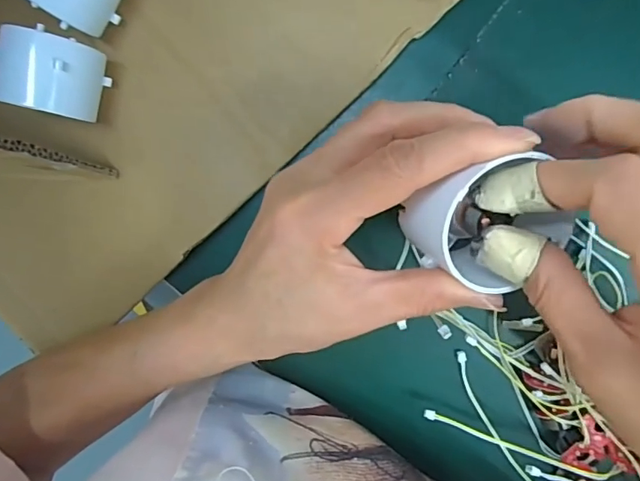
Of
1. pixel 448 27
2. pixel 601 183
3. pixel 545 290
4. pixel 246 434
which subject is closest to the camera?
pixel 601 183

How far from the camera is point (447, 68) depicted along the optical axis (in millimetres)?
246

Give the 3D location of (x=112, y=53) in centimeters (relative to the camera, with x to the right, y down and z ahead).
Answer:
(-11.2, -10.1, 24.9)

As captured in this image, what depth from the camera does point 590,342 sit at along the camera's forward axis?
0.154 meters

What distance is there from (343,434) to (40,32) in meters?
0.239

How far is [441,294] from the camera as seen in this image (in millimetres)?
178

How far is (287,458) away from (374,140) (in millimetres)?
140

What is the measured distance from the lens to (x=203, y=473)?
18.5 cm

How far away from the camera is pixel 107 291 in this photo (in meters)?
0.278

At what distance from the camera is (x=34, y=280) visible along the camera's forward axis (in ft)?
0.892

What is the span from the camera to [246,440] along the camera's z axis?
8.23 inches

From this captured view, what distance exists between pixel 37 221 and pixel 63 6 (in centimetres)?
11.8

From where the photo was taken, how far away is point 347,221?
16.3 cm

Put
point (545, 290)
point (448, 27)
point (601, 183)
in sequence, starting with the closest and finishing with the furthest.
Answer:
point (601, 183), point (545, 290), point (448, 27)

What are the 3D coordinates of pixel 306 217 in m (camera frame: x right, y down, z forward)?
(-0.005, -0.008, 0.162)

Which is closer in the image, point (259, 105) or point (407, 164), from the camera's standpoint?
point (407, 164)

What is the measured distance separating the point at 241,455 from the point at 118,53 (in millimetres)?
210

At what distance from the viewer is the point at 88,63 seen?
22.6 cm

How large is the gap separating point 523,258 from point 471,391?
135 millimetres

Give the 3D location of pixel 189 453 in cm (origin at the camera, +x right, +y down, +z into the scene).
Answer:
(-5.4, 8.6, 19.6)

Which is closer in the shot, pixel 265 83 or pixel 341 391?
pixel 265 83

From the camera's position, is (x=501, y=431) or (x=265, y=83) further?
(x=501, y=431)

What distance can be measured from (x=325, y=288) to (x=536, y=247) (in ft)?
0.233
